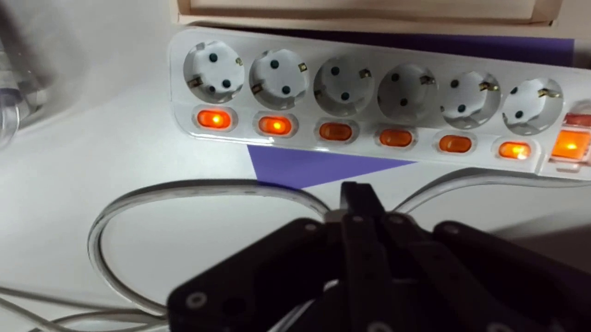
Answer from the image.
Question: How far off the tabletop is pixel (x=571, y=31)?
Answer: It's 2.5cm up.

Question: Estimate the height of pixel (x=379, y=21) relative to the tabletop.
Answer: It's 1.7cm up.

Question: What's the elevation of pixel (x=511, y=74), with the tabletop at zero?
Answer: Its height is 4.1cm.

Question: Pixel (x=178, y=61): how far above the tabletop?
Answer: Its height is 4.0cm.

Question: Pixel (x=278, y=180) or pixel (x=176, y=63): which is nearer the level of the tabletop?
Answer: It's pixel (x=278, y=180).

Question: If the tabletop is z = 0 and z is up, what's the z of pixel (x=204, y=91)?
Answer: Its height is 2.7cm.

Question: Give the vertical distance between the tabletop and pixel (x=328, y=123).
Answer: It's 3.9cm up.

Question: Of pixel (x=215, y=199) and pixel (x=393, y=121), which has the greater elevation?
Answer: Pixel (x=393, y=121) is higher.

